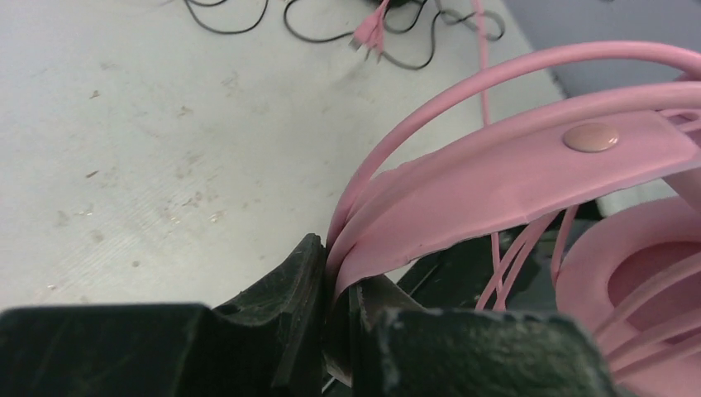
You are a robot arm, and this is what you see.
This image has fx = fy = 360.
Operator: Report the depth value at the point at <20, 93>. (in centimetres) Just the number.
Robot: 37.7
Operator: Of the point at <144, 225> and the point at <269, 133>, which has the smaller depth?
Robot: point at <144, 225>
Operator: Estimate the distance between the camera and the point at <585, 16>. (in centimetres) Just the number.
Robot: 63.1
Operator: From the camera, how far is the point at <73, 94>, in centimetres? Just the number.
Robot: 39.6
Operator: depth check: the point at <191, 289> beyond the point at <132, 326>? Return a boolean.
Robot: true
